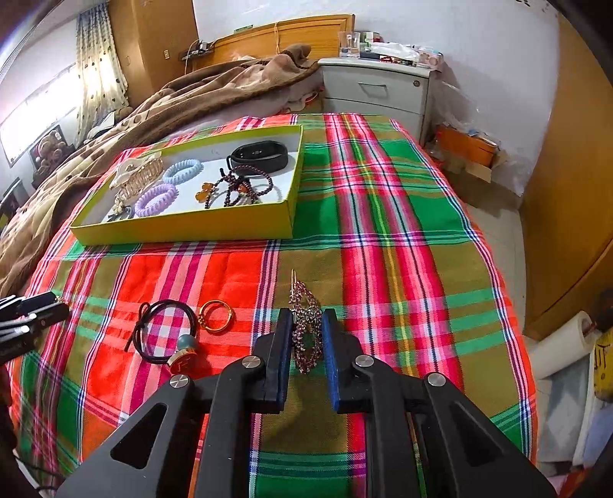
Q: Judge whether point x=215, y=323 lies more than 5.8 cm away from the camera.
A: Yes
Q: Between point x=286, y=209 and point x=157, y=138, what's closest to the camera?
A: point x=286, y=209
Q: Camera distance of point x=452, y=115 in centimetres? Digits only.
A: 74.4
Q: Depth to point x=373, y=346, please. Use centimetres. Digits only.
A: 11.9
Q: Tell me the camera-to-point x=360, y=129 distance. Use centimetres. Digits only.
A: 29.7
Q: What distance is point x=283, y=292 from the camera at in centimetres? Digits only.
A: 14.6
